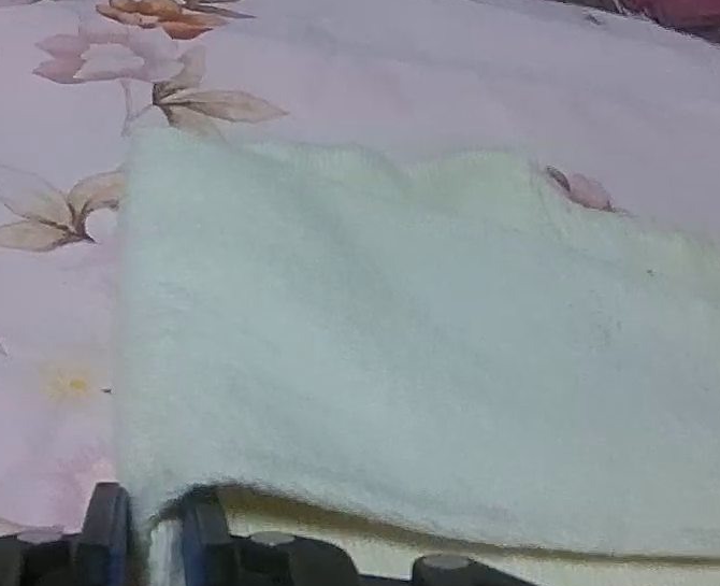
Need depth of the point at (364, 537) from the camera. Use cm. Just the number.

15.8

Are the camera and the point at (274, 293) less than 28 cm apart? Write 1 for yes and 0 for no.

1

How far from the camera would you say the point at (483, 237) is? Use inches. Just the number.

10.2

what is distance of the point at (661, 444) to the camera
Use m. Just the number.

0.210

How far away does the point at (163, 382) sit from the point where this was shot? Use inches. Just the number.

6.7

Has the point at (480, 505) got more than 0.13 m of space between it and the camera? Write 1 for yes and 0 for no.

1

